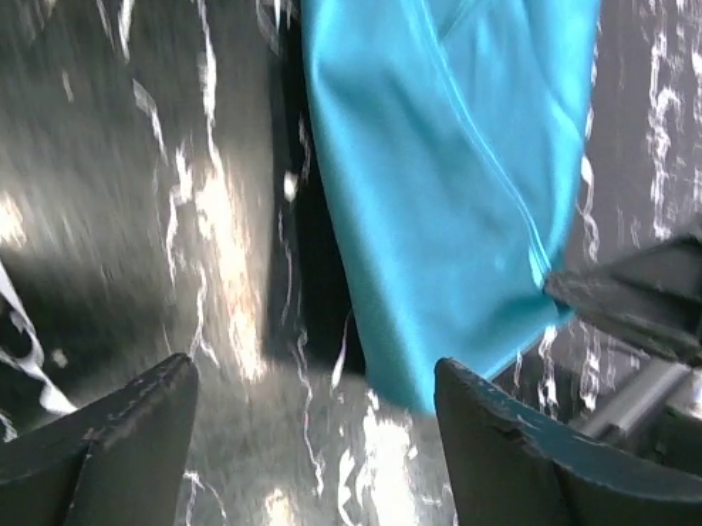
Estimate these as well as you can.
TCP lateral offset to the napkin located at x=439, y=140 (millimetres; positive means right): 49
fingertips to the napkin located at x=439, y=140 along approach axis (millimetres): 122
